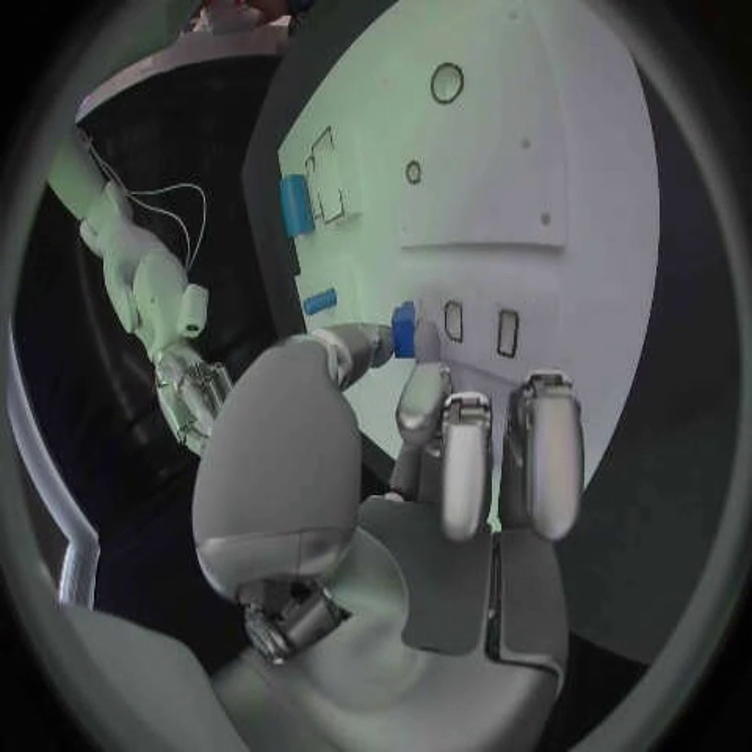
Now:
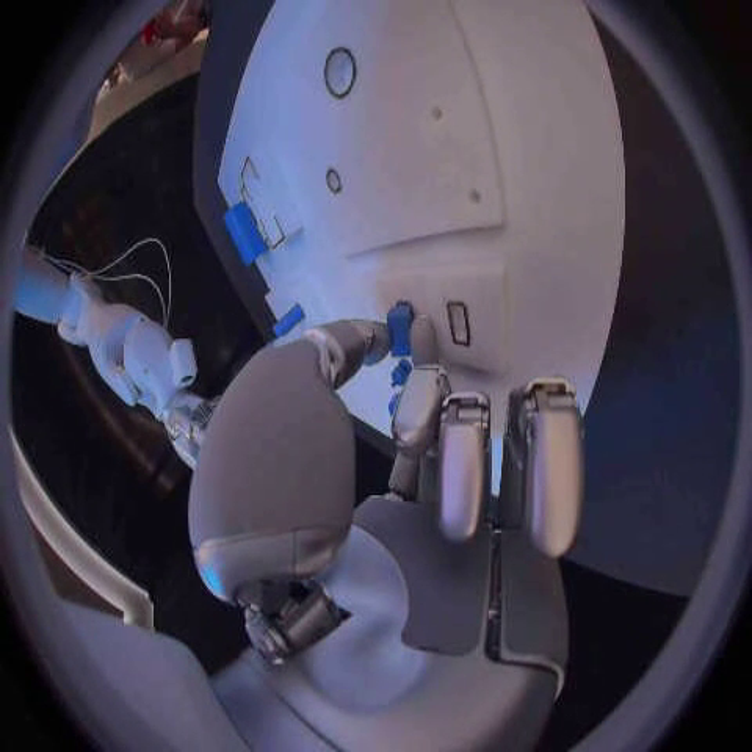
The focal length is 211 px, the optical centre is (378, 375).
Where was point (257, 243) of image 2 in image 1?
[305, 218]
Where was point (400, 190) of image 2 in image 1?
[478, 196]
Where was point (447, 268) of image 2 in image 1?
[505, 278]
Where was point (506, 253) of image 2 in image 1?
[560, 275]
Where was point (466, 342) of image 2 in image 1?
[510, 353]
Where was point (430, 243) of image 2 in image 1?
[493, 253]
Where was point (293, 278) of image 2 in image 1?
[334, 262]
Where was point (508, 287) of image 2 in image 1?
[557, 307]
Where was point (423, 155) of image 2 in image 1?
[506, 173]
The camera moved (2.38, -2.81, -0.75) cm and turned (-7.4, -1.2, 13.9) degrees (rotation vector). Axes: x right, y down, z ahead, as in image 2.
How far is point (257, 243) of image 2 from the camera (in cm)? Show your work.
Same point in image 1: (305, 218)
Lens distortion: too large to triangulate
Depth by eye ≈ 20.7 cm
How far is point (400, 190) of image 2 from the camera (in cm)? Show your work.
Same point in image 1: (478, 196)
Lens distortion: too large to triangulate
Depth by eye ≈ 8.6 cm
